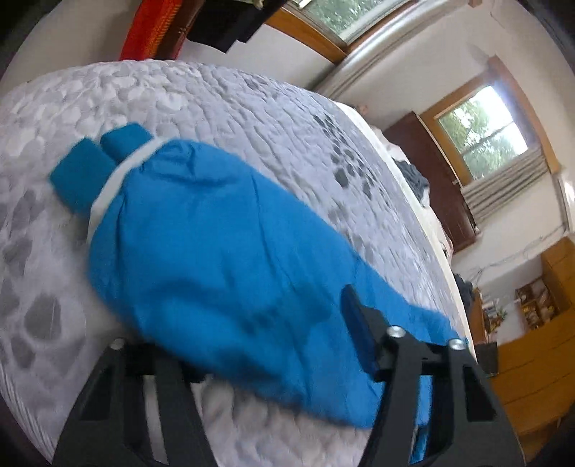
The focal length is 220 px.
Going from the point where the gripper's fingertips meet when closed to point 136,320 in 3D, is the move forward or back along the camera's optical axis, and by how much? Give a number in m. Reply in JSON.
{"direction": "back", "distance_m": 0.068}

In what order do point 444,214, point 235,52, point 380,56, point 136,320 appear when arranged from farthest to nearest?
point 444,214 > point 380,56 > point 235,52 > point 136,320

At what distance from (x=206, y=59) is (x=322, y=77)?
101.2 cm

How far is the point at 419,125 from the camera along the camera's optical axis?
198.9 cm

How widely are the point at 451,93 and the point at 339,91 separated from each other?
5.080 feet

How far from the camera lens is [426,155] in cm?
207.8

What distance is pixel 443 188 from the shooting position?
6.893 feet

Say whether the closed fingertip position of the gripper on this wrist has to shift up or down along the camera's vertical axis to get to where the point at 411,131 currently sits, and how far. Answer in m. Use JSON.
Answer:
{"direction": "up", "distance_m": 1.259}

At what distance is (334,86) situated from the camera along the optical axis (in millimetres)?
1416

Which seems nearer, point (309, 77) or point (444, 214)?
point (309, 77)

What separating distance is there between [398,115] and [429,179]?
0.85 metres

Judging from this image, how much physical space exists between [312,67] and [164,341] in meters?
1.76

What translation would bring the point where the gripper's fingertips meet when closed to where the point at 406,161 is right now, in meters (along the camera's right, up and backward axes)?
(1.209, 0.809, -1.827)

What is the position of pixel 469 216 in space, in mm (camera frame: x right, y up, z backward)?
(2175, 245, -2010)

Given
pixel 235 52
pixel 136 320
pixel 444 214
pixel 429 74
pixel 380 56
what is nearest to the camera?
pixel 136 320

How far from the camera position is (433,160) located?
2054 mm

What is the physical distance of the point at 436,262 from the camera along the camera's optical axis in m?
0.53

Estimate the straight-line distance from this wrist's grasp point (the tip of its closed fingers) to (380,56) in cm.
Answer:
193.3

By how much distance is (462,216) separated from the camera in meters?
2.06

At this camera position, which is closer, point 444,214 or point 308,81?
point 308,81

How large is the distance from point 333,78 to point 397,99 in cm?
121.0

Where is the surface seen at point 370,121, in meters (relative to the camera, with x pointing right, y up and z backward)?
(0.985, 1.401, -2.305)

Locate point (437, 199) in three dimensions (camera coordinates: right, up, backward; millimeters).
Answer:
(1763, 444, -2185)

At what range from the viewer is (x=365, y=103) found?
2.23m

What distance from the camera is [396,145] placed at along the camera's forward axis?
2.09 meters

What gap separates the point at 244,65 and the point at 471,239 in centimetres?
295.1
